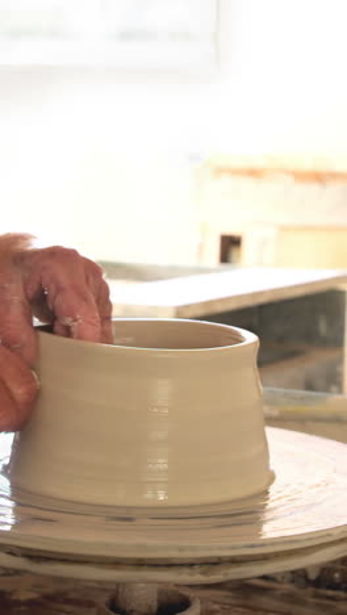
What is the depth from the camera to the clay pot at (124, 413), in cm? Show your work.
Edges: (13, 442), (268, 442)
True span across the view ≈ 18.8 cm
Span in pixels = 268 - 13 = 255 px
Focal length ≈ 1350 px
Distance = focal length * true span / span in pixels = 1350 * 18.8 / 255 = 99.5 cm
